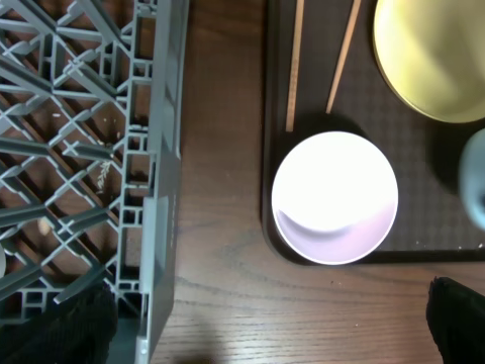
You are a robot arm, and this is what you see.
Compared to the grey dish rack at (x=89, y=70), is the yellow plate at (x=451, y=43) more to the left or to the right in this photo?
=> right
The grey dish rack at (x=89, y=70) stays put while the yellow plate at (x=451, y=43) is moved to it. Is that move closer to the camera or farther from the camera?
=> closer
